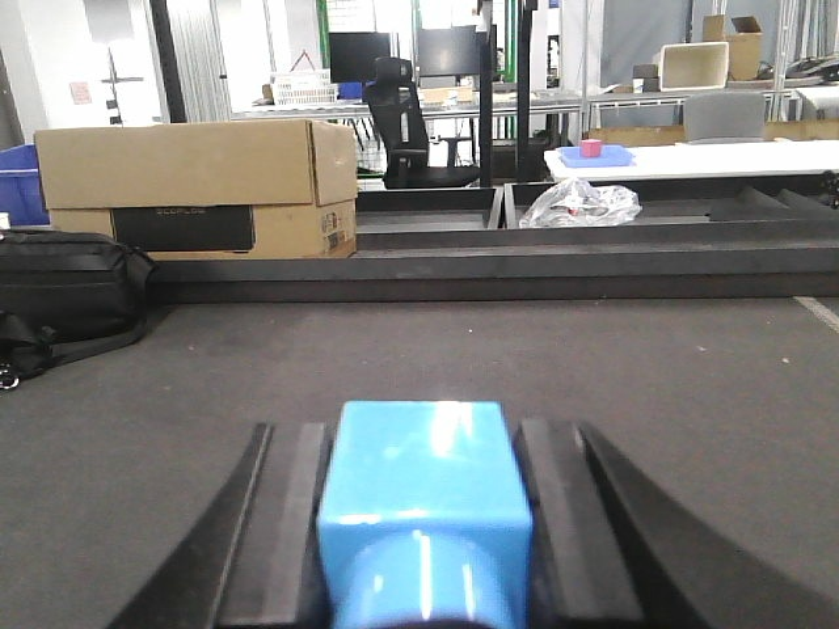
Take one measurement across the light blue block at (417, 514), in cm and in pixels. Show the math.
True span ~ 2.8 cm
Edge pixels: (317, 514), (531, 514)
Span in pixels = 531 - 317 = 214 px
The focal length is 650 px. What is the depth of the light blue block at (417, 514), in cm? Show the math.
Depth = focal length * true span / span in pixels = 650 * 2.8 / 214 = 8.5 cm
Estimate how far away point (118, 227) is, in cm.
107.0
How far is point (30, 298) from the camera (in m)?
0.941
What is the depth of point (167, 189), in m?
1.038
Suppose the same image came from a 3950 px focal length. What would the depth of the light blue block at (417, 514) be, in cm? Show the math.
Depth = focal length * true span / span in pixels = 3950 * 2.8 / 214 = 51.7 cm
